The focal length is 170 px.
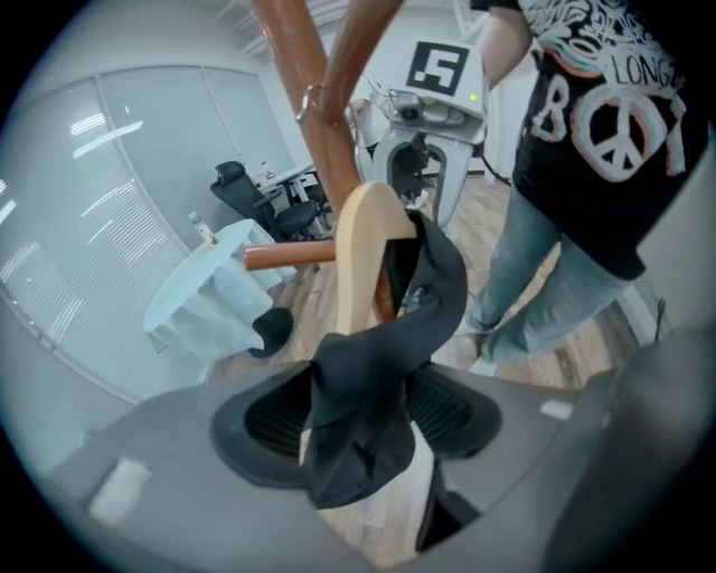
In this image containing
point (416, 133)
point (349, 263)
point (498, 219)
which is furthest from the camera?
point (498, 219)

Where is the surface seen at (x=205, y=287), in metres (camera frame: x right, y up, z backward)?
(-0.541, -0.019, -0.470)

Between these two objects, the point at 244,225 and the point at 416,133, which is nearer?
the point at 416,133

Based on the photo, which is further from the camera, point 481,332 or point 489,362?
point 481,332

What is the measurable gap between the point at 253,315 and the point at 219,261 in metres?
0.26

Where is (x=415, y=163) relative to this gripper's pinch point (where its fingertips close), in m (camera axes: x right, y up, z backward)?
(0.059, 0.196, -0.065)

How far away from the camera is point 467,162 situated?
0.14 metres

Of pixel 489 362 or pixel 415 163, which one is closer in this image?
pixel 415 163

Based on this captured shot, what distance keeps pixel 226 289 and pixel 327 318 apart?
648 millimetres

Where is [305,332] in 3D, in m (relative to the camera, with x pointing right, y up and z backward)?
(-0.353, -0.334, -1.047)

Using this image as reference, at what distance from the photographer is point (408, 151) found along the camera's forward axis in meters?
0.16

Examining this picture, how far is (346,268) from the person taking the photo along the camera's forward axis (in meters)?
0.09

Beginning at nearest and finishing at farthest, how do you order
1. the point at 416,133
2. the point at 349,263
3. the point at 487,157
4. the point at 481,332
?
the point at 349,263 < the point at 416,133 < the point at 481,332 < the point at 487,157

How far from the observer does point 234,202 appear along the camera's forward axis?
1074 millimetres

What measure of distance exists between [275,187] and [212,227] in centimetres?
72.2

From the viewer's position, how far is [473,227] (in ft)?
4.14

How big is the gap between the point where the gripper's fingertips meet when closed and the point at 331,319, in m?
0.99

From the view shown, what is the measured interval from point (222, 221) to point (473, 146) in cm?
182.0

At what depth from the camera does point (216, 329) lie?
51.8 cm

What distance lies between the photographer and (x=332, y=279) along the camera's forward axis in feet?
4.29

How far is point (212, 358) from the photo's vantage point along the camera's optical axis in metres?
0.53

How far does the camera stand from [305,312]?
116.0cm

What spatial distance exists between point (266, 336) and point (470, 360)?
1.19 meters

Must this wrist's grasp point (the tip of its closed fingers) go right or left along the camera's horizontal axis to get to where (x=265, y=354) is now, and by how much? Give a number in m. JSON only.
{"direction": "left", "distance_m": 0.631}

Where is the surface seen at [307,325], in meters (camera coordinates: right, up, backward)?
(-0.356, -0.292, -1.085)

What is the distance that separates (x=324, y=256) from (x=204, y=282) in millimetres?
618

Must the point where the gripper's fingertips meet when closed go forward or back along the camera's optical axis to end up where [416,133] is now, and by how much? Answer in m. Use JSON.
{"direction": "forward", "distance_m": 0.036}
